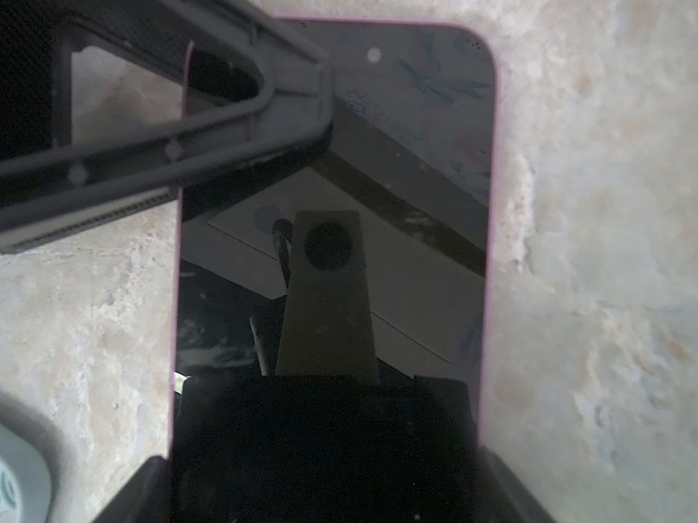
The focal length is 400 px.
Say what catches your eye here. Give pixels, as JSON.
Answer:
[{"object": "pink phone", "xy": [335, 264]}]

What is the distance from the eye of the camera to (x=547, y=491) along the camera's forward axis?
0.10 m

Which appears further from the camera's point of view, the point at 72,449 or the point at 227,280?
the point at 72,449

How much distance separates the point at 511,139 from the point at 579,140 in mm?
15

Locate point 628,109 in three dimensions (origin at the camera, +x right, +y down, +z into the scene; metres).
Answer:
(0.063, -0.033, 0.096)

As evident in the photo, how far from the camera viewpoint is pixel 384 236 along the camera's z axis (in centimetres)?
10.0

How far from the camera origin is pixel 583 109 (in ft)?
0.32

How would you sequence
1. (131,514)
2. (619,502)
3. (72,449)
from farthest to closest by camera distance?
(72,449)
(619,502)
(131,514)

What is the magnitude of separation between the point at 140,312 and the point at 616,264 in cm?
12.8

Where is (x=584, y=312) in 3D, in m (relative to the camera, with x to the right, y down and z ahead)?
(0.054, 0.011, 0.097)

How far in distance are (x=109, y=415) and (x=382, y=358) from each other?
0.09 m

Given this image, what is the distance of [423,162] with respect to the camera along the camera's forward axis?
99 millimetres

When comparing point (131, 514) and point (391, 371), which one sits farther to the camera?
point (391, 371)

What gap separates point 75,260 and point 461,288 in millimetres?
118

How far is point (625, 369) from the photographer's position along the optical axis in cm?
9.6

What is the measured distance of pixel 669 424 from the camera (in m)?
0.09

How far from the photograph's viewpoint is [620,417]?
0.10 m

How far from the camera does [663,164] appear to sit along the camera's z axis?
0.09m
